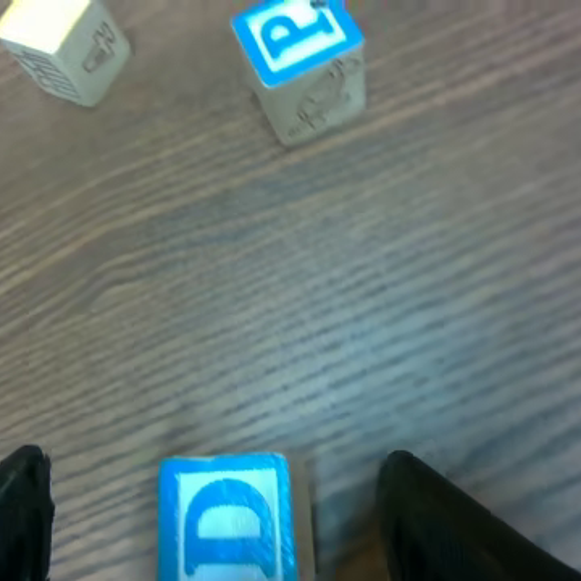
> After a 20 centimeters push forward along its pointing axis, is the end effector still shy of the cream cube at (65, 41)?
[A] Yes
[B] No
B
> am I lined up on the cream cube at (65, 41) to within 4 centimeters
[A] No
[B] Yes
A
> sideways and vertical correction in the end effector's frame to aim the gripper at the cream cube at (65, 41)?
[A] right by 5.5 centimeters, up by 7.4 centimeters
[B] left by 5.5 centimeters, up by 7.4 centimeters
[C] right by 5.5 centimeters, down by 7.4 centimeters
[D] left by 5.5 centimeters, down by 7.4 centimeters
B
